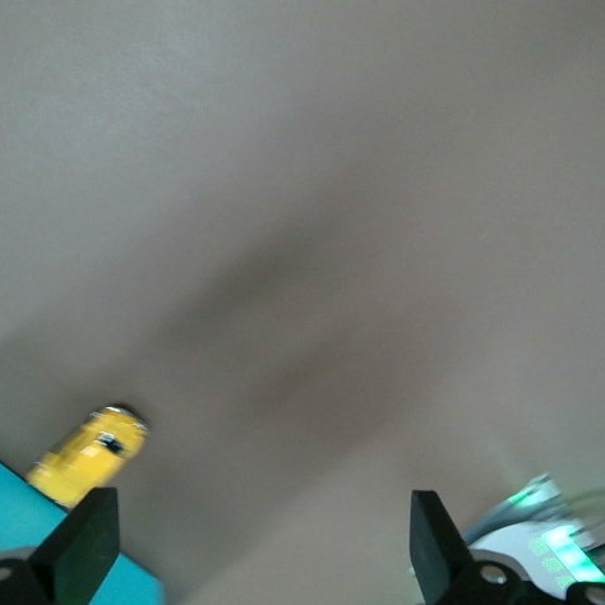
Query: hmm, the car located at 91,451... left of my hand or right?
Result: I'd say left.
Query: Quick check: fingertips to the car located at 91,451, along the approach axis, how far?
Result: About 0.239 meters, forward only.
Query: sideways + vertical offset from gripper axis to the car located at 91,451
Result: It's 0.162 meters to the left and 0.075 meters down in the gripper's frame.
